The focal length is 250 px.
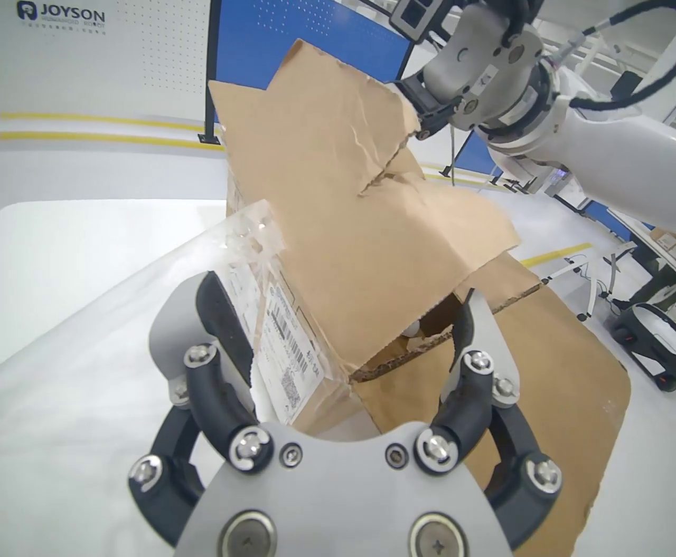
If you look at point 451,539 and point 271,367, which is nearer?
point 451,539

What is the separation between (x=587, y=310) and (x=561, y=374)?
2.736 metres

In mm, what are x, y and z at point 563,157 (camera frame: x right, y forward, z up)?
(199, 216, 110)

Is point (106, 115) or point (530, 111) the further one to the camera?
point (106, 115)

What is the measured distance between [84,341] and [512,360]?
0.348 metres

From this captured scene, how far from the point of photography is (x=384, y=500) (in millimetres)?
49

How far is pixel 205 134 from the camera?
1.769m

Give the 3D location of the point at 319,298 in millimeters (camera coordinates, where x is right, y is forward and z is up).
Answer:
(-14, 152, -12)

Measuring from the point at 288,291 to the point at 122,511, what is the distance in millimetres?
209

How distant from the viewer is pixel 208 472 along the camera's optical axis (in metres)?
0.202

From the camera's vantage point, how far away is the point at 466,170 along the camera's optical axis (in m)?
3.393

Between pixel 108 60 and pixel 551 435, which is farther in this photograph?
pixel 108 60

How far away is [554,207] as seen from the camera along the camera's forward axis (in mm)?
4259

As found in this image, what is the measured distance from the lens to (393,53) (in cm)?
187.4

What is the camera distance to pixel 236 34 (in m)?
1.441

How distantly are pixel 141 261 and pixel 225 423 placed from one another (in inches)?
13.60

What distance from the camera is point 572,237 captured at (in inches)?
135.95

